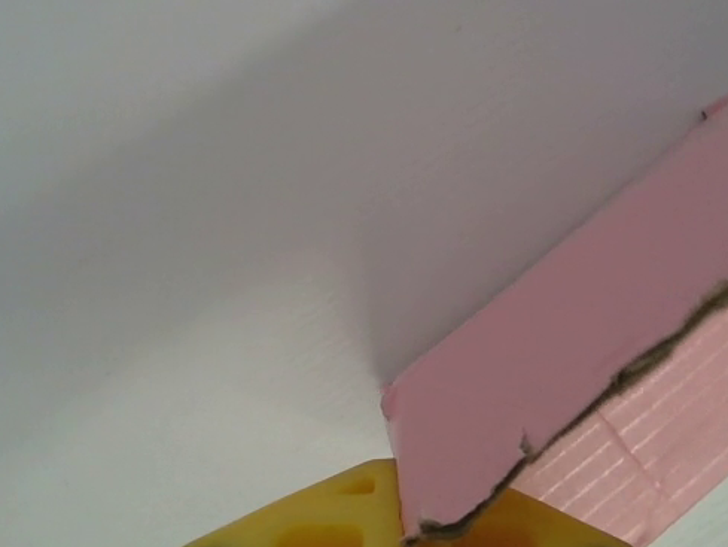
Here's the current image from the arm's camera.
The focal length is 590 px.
what's the real distance the spot at (252,409) to the spot at (127,514)
Answer: 58 millimetres
Measure how far the spot at (325,440) and the spot at (688,546) are from each other.
Answer: 139 millimetres
Range to the spot at (532,52)?
Answer: 198 millimetres
What depth would a depth sensor at the camera report for the spot at (134,35)?
Answer: 196 millimetres
i need the depth for the spot at (127,514)
Answer: 205 millimetres
what is distance of the spot at (688,546) to the camera
Answer: 208 millimetres
